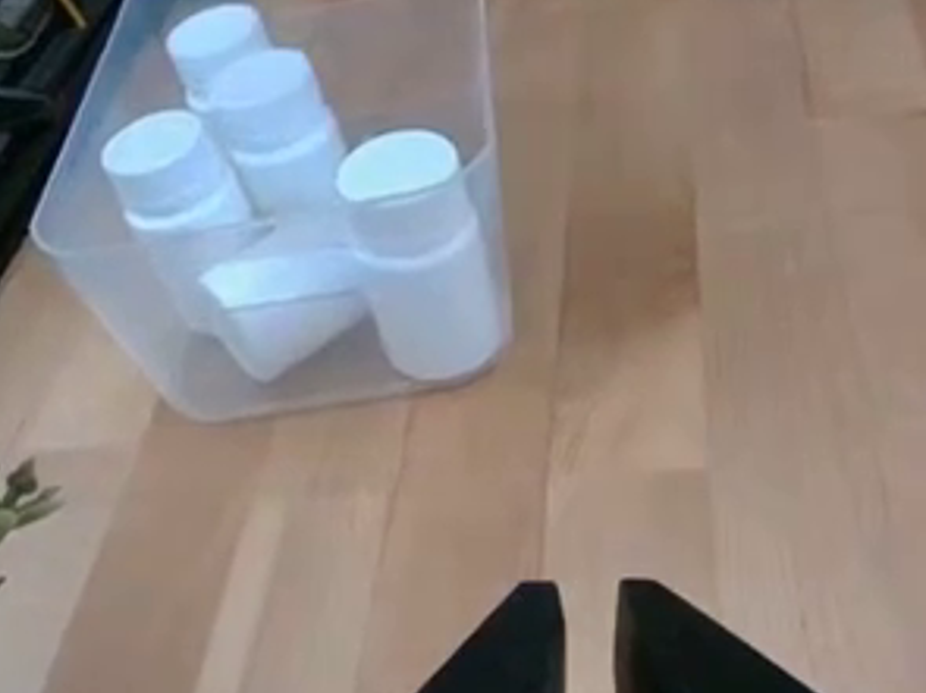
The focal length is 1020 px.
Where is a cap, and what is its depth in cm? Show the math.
Pixel: (161, 158)
Opposite edges: (118, 188), (209, 138)
Apparent size = √((209 − 118)² + (188 − 138)²) = 104 px
Real size ≈ 3.4 cm
Depth = focal length × real size ÷ apparent size = 1020 × 3.4 ÷ 104 = 33.3 cm
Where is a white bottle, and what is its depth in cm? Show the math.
Pixel: (412, 221)
Opposite edges: (389, 133), (456, 378)
Apparent size = √((456 − 389)² + (378 − 133)²) = 254 px
Real size ≈ 7.9 cm
Depth = focal length × real size ÷ apparent size = 1020 × 7.9 ÷ 254 = 31.7 cm
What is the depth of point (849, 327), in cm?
32.0
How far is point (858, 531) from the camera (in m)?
0.271
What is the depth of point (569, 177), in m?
0.399
